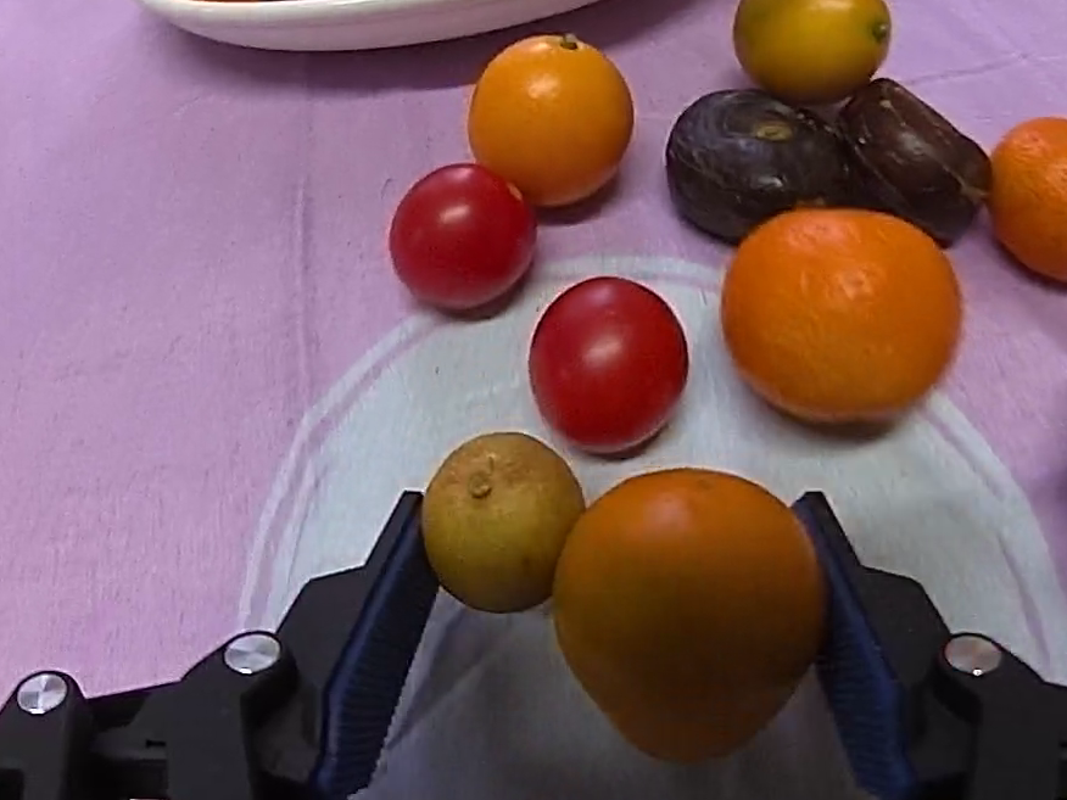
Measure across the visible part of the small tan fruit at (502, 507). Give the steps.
True size ~ 2.7 cm
Endpoints: (463, 603), (531, 436)
Size in the image = sqrt((531 - 463)**2 + (603 - 436)**2) = 180 px
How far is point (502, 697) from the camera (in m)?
0.116
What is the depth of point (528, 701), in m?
0.116
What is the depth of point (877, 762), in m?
0.070
